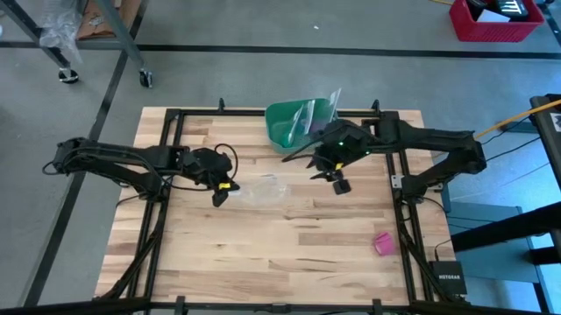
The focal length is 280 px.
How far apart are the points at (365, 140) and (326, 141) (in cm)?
14.4
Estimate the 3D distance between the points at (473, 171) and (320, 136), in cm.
38.8
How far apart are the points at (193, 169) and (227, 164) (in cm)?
10.0
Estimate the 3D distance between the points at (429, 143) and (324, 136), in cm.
25.0
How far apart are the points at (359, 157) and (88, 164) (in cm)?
72.1
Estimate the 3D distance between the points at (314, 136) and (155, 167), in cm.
42.0
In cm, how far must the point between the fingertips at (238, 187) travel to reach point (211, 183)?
11.0
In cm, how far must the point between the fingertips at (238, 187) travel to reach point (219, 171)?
12.4
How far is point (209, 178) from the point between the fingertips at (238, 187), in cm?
12.5
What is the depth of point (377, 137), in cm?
62.7
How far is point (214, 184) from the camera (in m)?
0.824
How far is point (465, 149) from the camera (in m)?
0.628
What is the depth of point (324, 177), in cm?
73.3
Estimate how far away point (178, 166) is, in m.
0.730
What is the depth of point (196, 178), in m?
0.791
